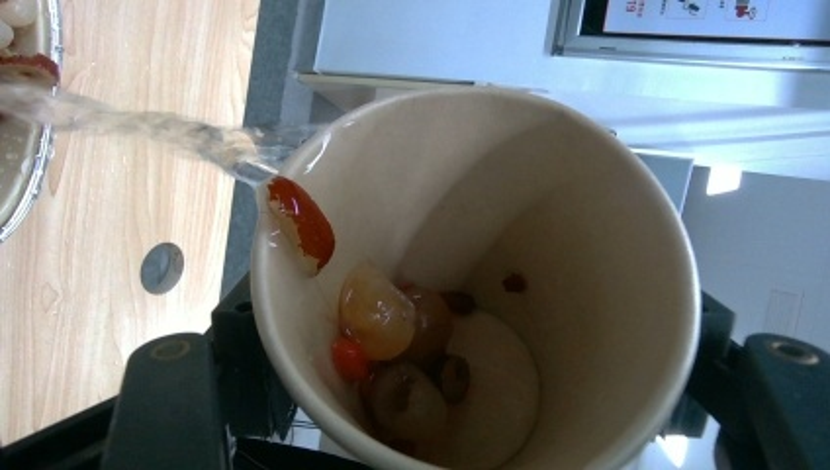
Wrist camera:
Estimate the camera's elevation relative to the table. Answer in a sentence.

It's 32.3 centimeters up.

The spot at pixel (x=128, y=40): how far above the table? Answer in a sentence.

Its height is 0.0 centimeters.

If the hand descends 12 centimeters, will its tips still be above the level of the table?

yes

